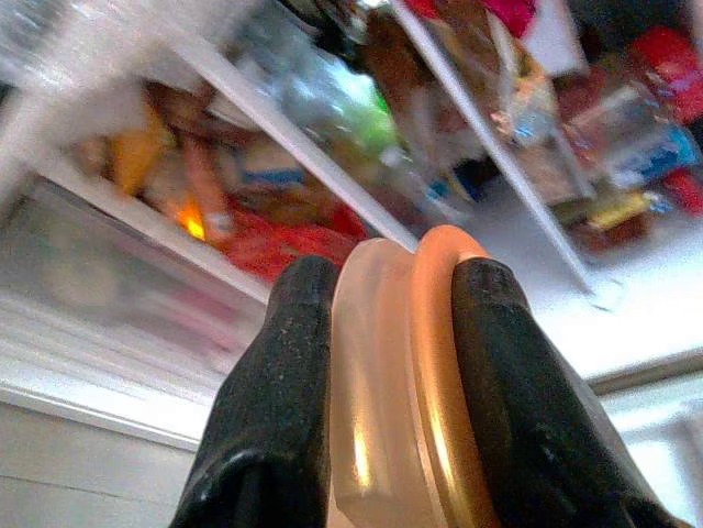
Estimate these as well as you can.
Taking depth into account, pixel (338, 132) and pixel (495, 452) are 626 mm apart.
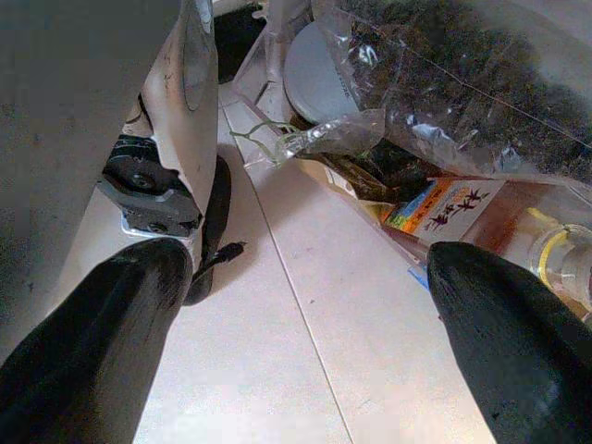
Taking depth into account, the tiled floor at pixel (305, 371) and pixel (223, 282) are 178 mm apart.
